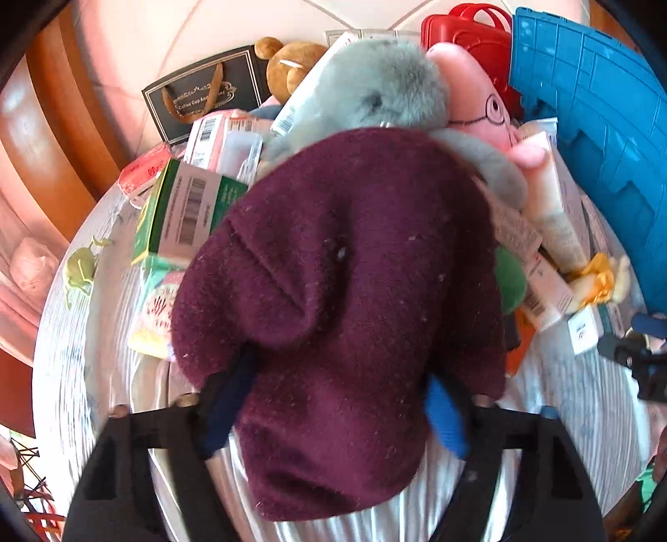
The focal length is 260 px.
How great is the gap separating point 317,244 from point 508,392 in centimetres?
17.9

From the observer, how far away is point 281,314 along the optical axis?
0.09m

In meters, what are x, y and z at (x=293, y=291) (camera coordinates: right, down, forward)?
(-0.014, 0.003, 0.088)

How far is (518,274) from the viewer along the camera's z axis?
0.11 meters

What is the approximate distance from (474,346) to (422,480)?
0.11 m

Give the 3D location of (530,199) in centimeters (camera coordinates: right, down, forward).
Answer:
(13.2, -5.5, 12.6)

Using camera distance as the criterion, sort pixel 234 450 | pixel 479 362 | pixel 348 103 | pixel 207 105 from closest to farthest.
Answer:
pixel 479 362, pixel 348 103, pixel 234 450, pixel 207 105

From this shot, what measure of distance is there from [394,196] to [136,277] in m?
0.31

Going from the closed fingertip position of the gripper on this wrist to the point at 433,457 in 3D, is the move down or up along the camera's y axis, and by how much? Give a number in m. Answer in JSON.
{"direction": "down", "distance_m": 0.083}

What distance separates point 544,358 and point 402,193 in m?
0.20

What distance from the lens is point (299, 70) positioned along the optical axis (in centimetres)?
19.1

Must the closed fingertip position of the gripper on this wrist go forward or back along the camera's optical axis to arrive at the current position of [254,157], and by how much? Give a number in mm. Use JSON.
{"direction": "forward", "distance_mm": 64}

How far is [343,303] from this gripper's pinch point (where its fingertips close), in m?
0.05

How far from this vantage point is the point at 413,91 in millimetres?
98

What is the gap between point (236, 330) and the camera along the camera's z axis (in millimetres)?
97

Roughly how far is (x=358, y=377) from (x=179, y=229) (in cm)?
10.6

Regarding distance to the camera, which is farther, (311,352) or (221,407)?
(311,352)

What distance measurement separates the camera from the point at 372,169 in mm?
78

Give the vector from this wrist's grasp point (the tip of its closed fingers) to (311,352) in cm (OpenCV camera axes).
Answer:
(-0.8, -0.9, -3.7)

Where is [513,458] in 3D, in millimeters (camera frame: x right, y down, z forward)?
(133, 129, 118)

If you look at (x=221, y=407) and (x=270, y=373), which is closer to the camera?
(x=221, y=407)

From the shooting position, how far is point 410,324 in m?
0.08

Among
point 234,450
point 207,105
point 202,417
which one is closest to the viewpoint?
point 202,417

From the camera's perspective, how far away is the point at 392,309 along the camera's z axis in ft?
0.25

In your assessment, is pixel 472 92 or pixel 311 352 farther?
pixel 472 92

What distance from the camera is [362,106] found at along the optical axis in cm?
10.7

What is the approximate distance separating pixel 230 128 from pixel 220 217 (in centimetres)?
13.4
